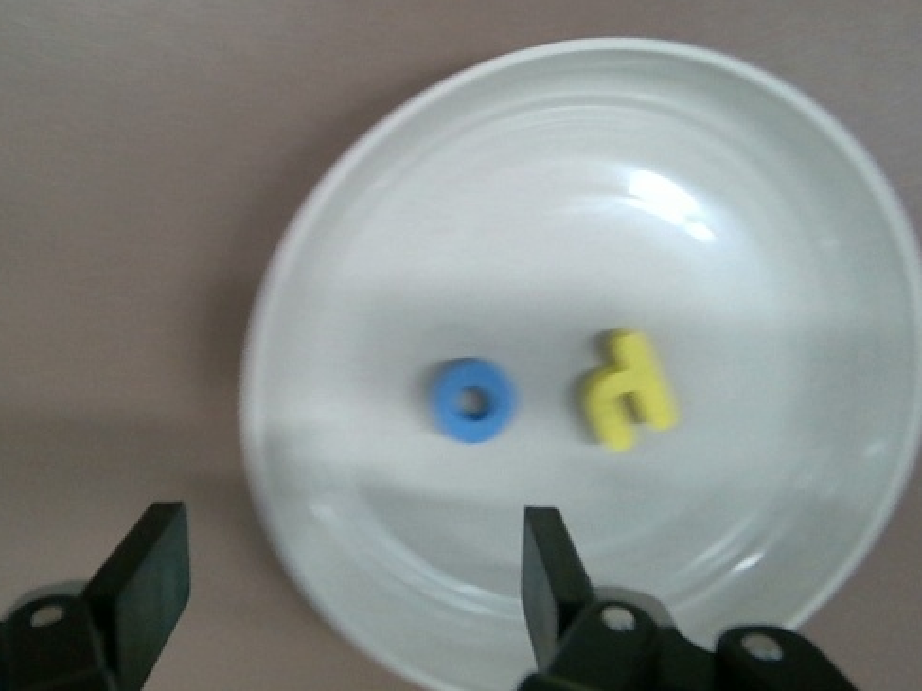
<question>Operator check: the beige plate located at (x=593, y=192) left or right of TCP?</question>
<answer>Right.</answer>
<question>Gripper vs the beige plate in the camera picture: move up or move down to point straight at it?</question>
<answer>Up.</answer>
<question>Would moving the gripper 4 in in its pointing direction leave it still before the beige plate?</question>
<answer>No.</answer>
